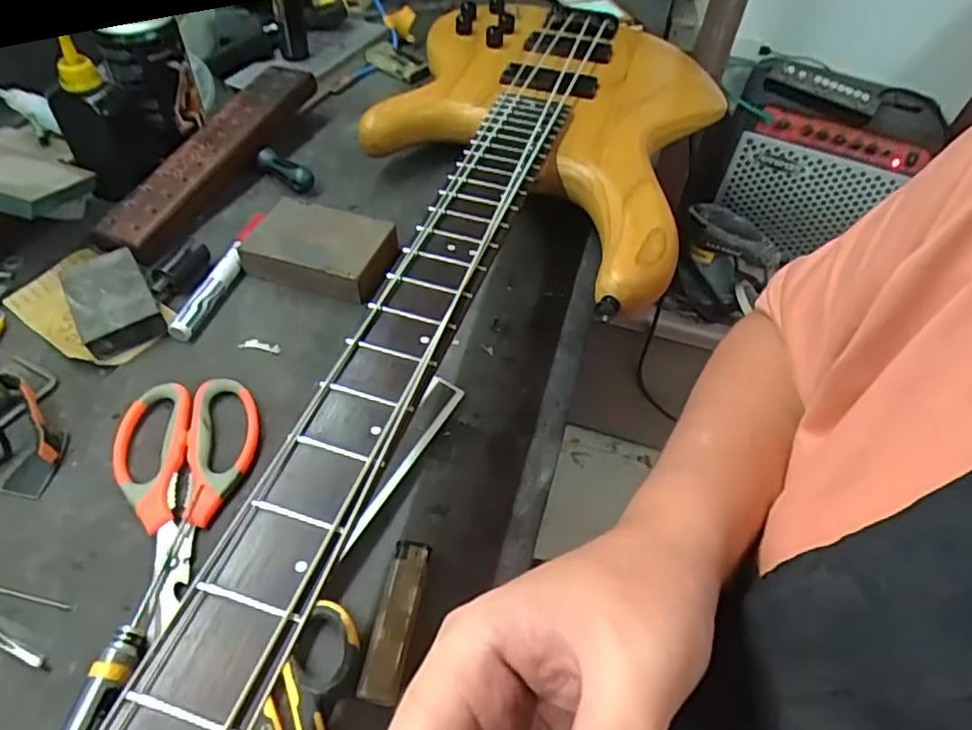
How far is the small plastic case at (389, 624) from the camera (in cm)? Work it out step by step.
Edge pixels: (416, 541), (375, 705)
Physical size across the view ≈ 8.5 cm
Size in the image = √((416 − 375)² + (705 − 541)²) = 169 px
Focal length ≈ 650 px
Distance from the camera = focal length × physical size ÷ size in the image = 650 × 8.5 ÷ 169 = 32.7 cm
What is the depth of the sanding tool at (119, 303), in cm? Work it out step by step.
Edge pixels: (91, 257), (131, 349)
Physical size across the view ≈ 7.1 cm
Size in the image = √((131 − 91)² + (349 − 257)²) = 100 px
Distance from the camera = focal length × physical size ÷ size in the image = 650 × 7.1 ÷ 100 = 46.1 cm
